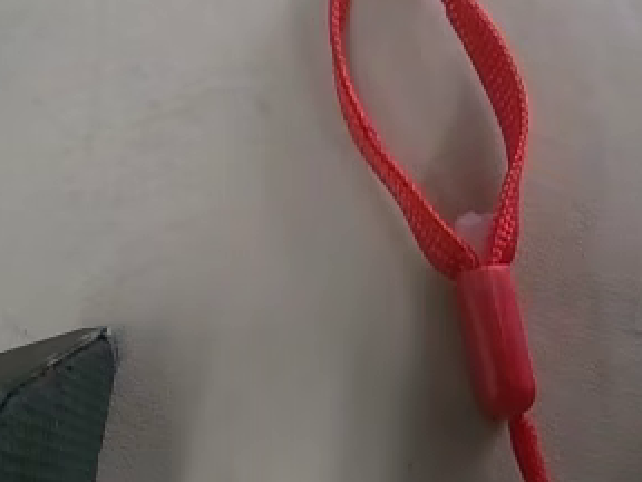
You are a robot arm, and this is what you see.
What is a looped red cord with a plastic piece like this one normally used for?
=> A cord like this is normally used as a strap for carrying or hanging something.
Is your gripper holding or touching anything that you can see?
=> No, the visible part of the gripper isn't touching any object.
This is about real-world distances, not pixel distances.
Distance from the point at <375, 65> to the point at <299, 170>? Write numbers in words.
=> two centimetres
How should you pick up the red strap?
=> Grip the firm plastic piece and lift gently.
